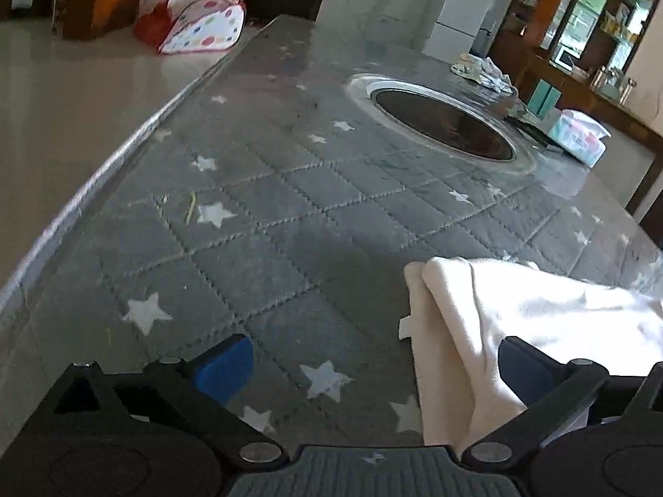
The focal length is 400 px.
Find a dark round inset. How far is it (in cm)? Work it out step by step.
Location: (439, 120)
Edge pixels: (376, 91), (514, 154)
Apparent span = √((514 - 376)² + (154 - 91)²) = 152 px
Real span ≈ 23.6 cm
Distance = focal length × real span / apparent span = 400 × 23.6 / 152 = 62.1 cm
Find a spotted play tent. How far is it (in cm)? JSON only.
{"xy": [179, 19], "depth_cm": 233.7}
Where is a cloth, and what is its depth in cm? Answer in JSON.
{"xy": [466, 305], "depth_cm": 21.9}
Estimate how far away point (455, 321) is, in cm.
20.8
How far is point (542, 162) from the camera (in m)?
0.596
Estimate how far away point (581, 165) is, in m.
0.701
